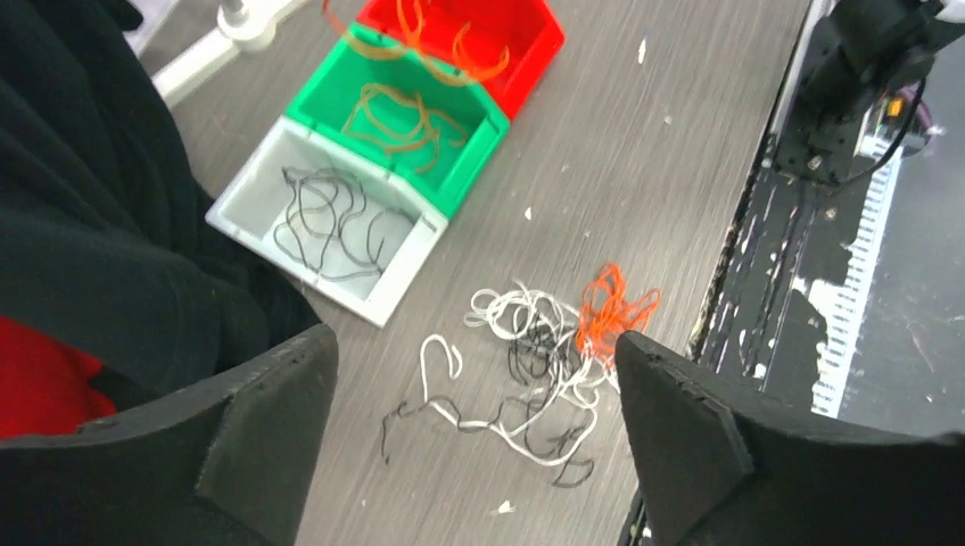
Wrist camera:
Q: the white bin near (346,258) how wide
No need to be exact. Don't use digits.
A: one hundred twenty-one millimetres
Q: Along its longest axis, how long is the white bin near (346,258)? No need to be exact. Don't use digits.
A: one hundred eighty-six millimetres
